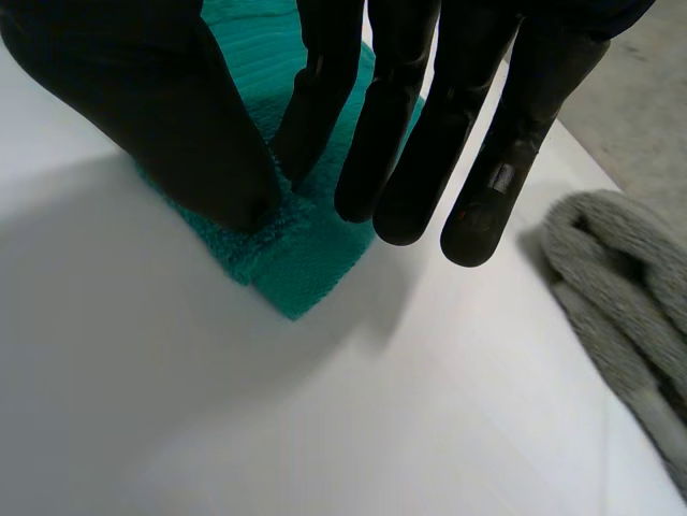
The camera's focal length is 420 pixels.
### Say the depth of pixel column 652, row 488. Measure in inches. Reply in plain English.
That's 7.8 inches.

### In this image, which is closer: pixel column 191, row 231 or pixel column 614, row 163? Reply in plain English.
I'd say pixel column 191, row 231.

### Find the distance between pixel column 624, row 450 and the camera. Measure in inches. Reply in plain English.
That's 7.9 inches.

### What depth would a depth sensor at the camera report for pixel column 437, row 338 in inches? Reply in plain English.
Close to 6.5 inches.

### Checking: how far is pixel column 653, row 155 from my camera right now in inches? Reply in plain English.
The camera is 21.3 inches from pixel column 653, row 155.

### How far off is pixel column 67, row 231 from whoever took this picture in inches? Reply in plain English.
Roughly 4.1 inches from the viewpoint.

